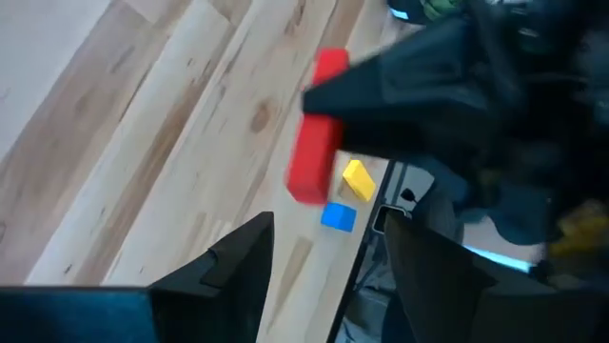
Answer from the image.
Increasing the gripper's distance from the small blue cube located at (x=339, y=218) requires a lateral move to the left.
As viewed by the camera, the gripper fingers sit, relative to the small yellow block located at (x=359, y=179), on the left.
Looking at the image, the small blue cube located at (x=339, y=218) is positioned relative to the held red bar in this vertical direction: down.
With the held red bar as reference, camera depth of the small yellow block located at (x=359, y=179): farther.
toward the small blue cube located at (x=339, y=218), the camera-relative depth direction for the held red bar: farther
